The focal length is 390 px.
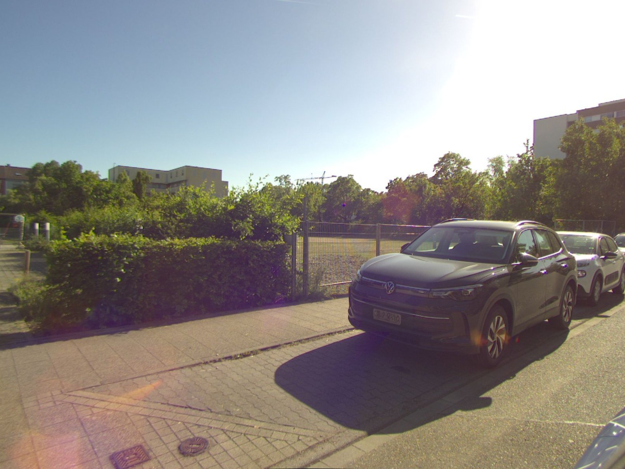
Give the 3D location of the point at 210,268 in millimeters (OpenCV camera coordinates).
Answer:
(-1668, 540, 6358)

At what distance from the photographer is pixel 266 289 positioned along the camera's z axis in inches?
280

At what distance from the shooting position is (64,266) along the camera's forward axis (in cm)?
532

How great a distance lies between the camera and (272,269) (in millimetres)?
7242

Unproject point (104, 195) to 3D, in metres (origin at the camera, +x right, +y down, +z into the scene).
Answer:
(-30.71, -5.51, 56.91)

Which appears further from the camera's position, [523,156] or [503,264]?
[523,156]

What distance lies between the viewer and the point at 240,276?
662cm

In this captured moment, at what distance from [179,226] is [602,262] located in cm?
913

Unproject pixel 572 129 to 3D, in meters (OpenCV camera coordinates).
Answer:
(19.14, -7.45, 28.53)

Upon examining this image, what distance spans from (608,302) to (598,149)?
23607mm

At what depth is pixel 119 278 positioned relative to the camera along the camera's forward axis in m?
5.38

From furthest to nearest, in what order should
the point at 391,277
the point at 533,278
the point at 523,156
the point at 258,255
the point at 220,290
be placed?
the point at 523,156 > the point at 258,255 > the point at 220,290 > the point at 533,278 > the point at 391,277

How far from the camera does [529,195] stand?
52.6 meters

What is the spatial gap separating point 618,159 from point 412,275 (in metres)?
28.0

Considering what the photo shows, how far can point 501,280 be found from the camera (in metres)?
4.34

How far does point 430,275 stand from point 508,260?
123 centimetres

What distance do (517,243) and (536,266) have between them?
0.45 metres

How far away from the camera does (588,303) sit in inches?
322

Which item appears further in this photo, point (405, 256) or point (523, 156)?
point (523, 156)

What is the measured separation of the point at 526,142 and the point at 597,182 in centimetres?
3125

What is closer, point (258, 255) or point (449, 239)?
point (449, 239)

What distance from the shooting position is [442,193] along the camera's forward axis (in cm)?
5689

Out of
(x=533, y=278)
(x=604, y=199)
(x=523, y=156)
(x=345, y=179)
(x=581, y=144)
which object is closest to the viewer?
(x=533, y=278)
